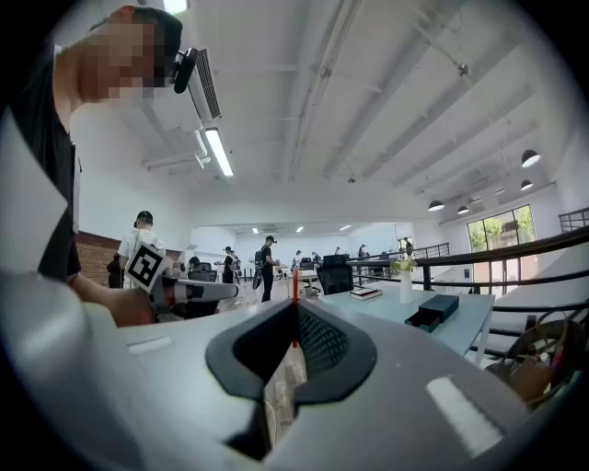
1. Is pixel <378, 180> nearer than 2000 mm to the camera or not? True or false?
False
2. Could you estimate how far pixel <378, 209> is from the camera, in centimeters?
Approximately 442.3 cm
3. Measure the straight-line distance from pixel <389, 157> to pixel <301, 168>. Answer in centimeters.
Approximately 257.6 cm
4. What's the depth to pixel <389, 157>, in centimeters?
Approximately 325.4 cm
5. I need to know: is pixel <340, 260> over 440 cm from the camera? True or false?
False
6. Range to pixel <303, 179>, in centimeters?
Approximately 407.2 cm
